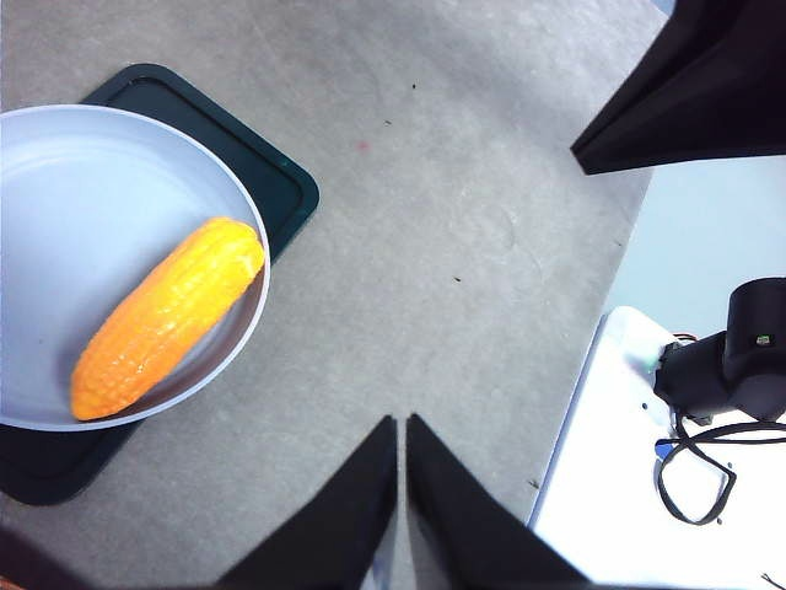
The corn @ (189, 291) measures 4.4 centimetres across.
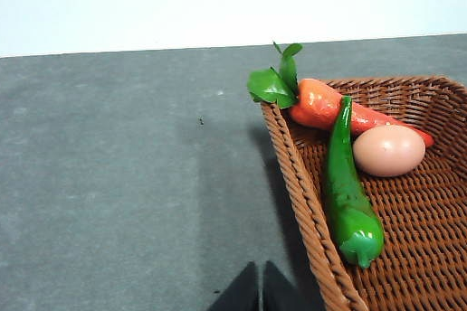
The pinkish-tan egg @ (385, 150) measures 5.8 centimetres across.
